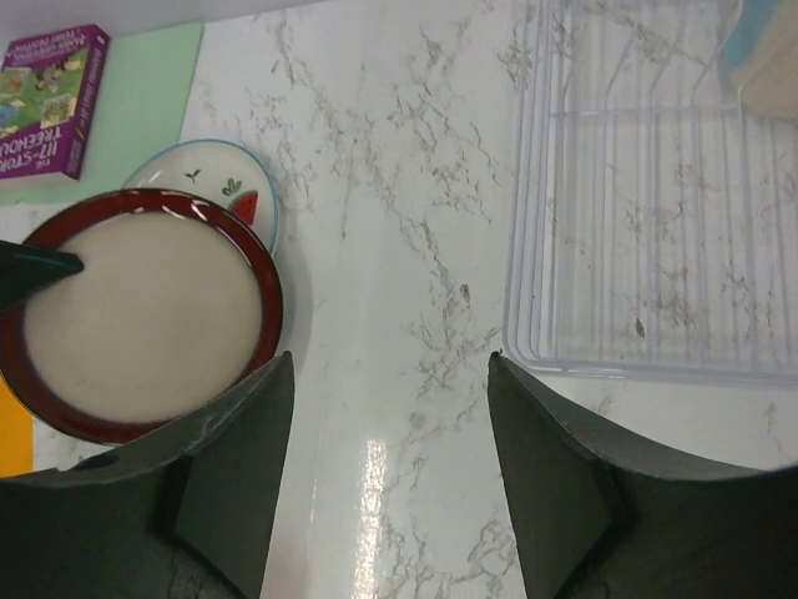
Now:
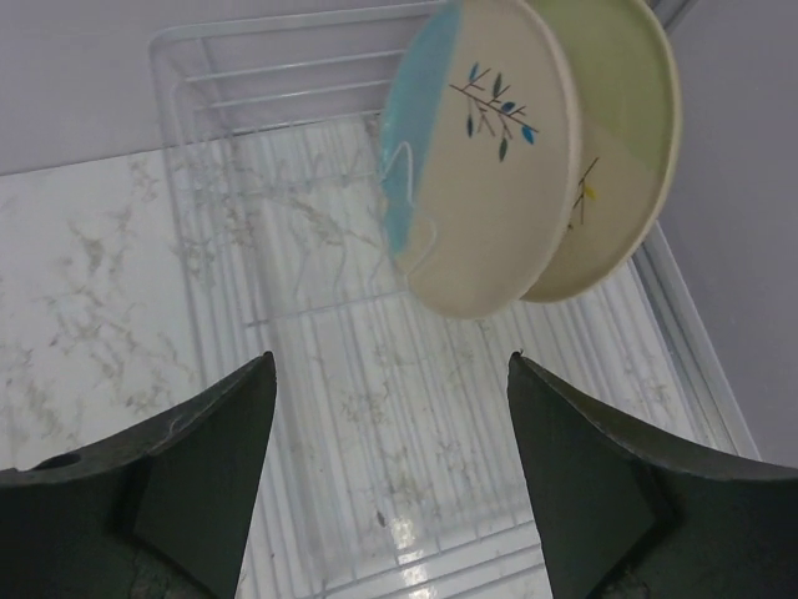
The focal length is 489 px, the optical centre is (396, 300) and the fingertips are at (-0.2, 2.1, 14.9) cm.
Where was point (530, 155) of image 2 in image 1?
out of view
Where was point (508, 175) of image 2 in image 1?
out of view
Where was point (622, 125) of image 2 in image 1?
out of view
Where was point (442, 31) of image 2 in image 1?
out of view
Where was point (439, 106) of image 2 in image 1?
out of view
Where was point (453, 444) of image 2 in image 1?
[746, 281]
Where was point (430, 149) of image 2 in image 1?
out of view
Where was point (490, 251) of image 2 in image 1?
out of view
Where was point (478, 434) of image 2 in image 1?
[783, 278]
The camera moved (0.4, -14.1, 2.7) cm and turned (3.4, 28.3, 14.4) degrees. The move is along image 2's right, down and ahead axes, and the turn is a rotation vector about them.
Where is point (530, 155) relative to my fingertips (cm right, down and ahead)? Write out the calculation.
Match in image 1: out of view, so can't triangulate
Depth ≈ 26.6 cm
Right of the camera = (x − centre x) × depth / focal length = (530 − 396) × 26.6 / 489 = 7.3 cm
Down from the camera = (y − centre y) × depth / focal length = (155 − 300) × 26.6 / 489 = -7.9 cm
From the fingertips = (right, down, depth) − fingertips = (7.3, -7.9, 26.6) − (-0.2, 2.1, 14.9) = (7.5, -10.0, 11.7) cm
Between the fingers? no
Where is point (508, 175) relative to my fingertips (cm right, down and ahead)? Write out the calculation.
Match in image 1: out of view, so can't triangulate
Depth ≈ 28.2 cm
Right of the camera = (x − centre x) × depth / focal length = (508 − 396) × 28.2 / 489 = 6.5 cm
Down from the camera = (y − centre y) × depth / focal length = (175 − 300) × 28.2 / 489 = -7.2 cm
From the fingertips = (right, down, depth) − fingertips = (6.5, -7.2, 28.2) − (-0.2, 2.1, 14.9) = (6.7, -9.3, 13.3) cm
Between the fingers? no
